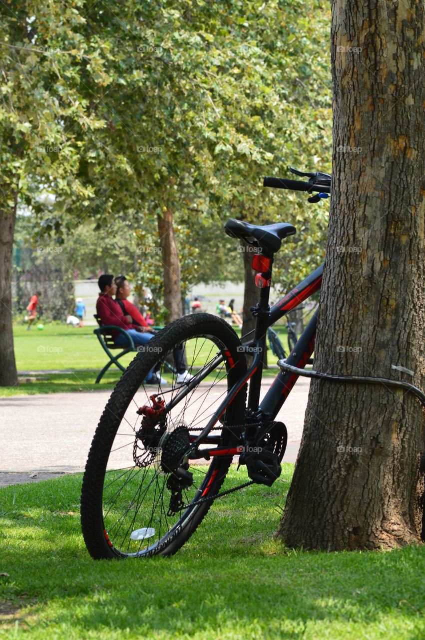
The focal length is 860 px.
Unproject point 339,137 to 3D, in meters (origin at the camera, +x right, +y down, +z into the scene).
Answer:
(0.59, -0.84, 3.96)

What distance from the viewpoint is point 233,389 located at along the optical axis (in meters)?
3.97

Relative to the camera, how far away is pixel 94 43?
1221cm

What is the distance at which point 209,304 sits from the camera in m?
71.6

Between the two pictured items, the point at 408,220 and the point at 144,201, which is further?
the point at 144,201

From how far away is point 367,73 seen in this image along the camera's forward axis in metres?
3.85

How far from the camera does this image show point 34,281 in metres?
52.2

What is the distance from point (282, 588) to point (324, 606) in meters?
0.21

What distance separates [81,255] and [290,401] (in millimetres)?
42344

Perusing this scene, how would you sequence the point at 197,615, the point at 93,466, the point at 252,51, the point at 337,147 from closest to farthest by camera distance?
the point at 197,615 → the point at 93,466 → the point at 337,147 → the point at 252,51

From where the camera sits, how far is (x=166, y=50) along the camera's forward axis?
12617mm

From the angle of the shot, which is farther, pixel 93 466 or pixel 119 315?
pixel 119 315

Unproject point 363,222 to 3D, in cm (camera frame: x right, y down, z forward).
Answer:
(68, -44, 388)

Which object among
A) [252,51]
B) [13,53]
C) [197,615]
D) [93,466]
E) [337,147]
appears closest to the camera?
[197,615]

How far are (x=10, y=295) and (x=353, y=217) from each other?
11966 millimetres

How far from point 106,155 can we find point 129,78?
1.16 metres

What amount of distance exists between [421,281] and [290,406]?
7.06 m

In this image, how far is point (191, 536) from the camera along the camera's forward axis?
4191mm

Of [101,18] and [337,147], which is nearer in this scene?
[337,147]

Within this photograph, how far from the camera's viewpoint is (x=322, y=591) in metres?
3.06

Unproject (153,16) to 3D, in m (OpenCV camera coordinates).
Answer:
(-0.91, -4.71, 13.34)

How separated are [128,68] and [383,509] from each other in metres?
9.99

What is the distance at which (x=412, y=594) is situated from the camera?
9.93ft
